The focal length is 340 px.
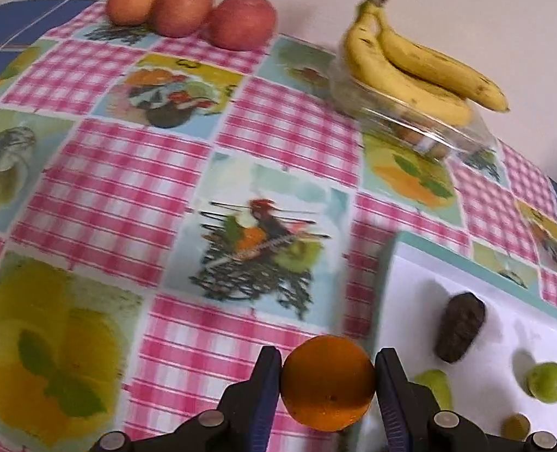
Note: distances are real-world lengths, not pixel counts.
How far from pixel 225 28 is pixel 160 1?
9.1 cm

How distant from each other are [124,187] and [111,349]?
0.370ft

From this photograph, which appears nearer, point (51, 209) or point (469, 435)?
point (469, 435)

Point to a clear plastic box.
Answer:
(428, 130)

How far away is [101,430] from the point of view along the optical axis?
0.140m

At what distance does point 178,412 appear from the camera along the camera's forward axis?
0.159 meters

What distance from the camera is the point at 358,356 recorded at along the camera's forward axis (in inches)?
4.09

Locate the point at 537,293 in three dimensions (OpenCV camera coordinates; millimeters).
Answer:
(280, 66, 278)

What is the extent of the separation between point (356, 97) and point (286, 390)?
0.270 metres

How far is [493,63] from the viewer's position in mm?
359

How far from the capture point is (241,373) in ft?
0.591

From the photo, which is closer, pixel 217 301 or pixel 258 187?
pixel 217 301

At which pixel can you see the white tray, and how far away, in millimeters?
(488,278), 242 millimeters

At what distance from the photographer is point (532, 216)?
36.6cm

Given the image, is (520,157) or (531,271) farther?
(520,157)

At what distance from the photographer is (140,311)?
7.25 inches

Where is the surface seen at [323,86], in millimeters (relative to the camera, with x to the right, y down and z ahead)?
(47, -162, 358)

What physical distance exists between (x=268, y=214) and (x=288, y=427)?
14.5cm

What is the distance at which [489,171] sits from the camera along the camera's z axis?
38.1 cm
